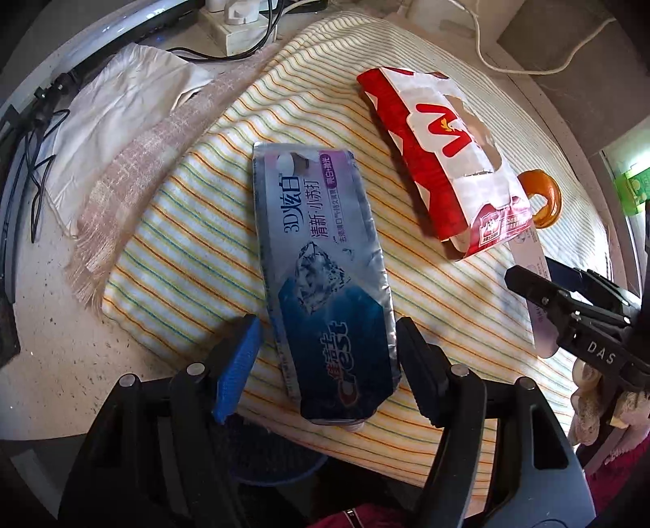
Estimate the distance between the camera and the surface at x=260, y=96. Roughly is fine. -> 0.15 m
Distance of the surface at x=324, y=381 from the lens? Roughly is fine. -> 0.10 m
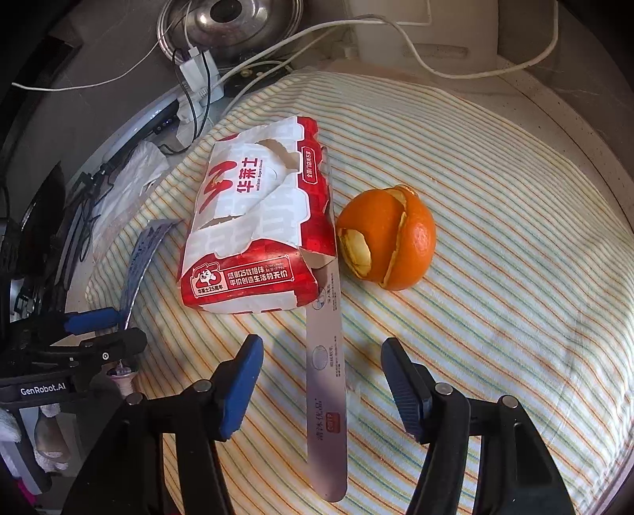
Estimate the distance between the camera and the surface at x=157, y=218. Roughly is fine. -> 0.20 m
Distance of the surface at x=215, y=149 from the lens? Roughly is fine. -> 0.17 m
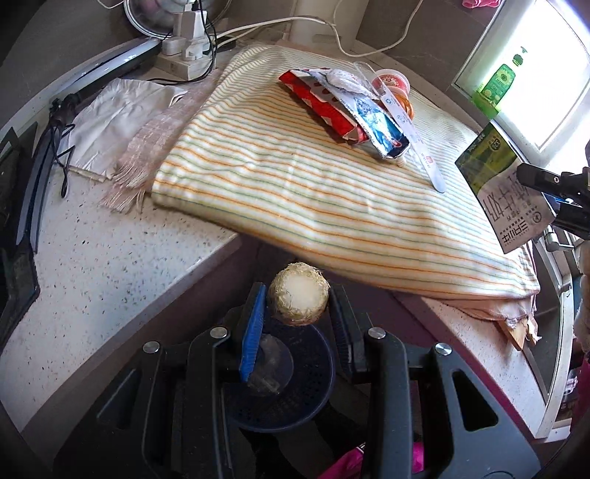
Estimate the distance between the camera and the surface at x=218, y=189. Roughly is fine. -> 0.17 m
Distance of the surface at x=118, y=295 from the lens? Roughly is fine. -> 0.13 m
